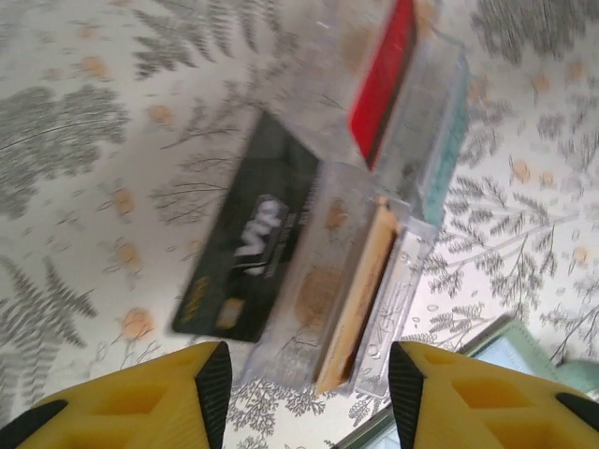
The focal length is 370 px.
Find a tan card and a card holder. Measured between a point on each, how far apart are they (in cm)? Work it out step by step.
Tan card: at (360, 290), depth ≈ 16.8 cm
Card holder: at (524, 360), depth ≈ 22.2 cm
Offset across the image ≈ 12.2 cm
Depth offset = 22.2 - 16.8 = 5.4 cm
Straight-line distance = sqrt(offset across the image^2 + depth offset^2) = sqrt(12.2^2 + 5.4^2) = 13.3 cm
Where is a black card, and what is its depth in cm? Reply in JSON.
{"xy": [245, 245], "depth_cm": 14.1}
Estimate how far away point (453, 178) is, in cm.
24.5
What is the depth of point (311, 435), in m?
0.218
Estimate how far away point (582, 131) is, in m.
0.255
